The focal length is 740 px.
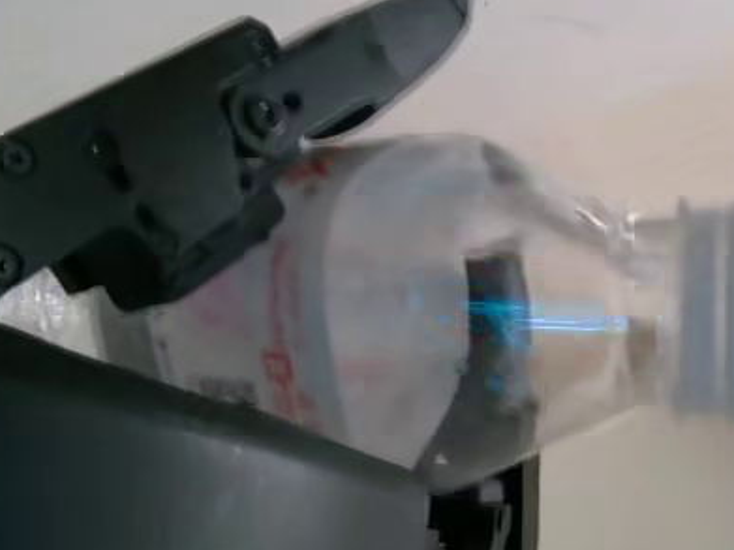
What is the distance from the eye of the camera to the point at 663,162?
0.73 m

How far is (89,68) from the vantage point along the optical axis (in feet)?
1.08

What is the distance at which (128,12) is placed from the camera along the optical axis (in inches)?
12.28

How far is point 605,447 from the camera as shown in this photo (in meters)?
0.75
